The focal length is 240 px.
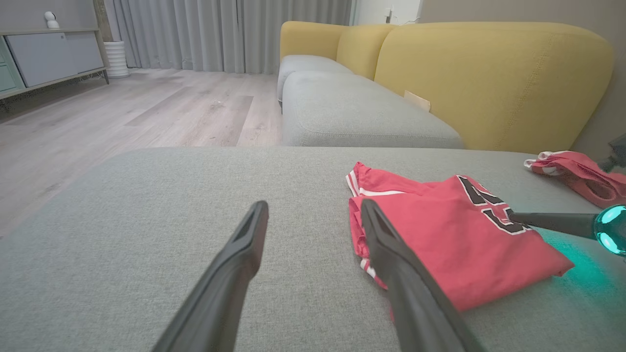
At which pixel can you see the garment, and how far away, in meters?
(425, 231), 0.233 meters

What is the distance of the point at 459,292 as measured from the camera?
19.0 cm

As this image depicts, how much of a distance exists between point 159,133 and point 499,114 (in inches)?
64.40

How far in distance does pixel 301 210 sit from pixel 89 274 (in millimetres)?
217

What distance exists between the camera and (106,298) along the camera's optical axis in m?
0.194

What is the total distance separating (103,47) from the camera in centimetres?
224.2

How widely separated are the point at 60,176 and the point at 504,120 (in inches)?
65.27

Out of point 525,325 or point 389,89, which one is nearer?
point 525,325

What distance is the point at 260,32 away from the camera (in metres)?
3.245

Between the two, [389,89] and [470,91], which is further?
[389,89]

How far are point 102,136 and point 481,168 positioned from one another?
1761mm

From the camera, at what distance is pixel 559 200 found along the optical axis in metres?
0.365

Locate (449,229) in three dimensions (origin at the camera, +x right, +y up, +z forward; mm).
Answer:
(134, -43, 232)

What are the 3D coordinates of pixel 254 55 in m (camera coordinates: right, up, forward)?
(-0.829, 1.878, 3.384)

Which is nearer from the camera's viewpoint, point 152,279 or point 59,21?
point 152,279

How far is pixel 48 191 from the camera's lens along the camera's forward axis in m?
0.867

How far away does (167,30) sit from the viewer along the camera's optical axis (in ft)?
10.125

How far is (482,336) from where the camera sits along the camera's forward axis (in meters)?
0.194
